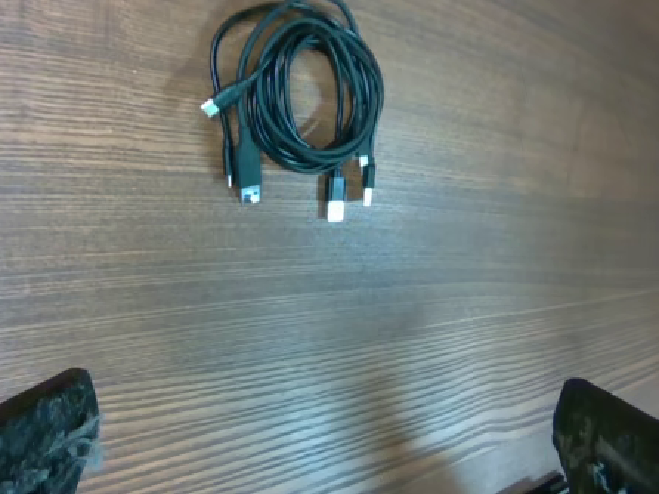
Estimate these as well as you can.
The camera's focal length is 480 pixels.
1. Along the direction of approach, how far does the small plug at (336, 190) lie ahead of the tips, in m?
0.231
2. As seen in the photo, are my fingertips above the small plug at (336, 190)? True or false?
false
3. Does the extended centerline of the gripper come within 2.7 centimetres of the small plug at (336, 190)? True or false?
false
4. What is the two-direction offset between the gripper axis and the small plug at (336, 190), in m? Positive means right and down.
[0.003, 0.047]
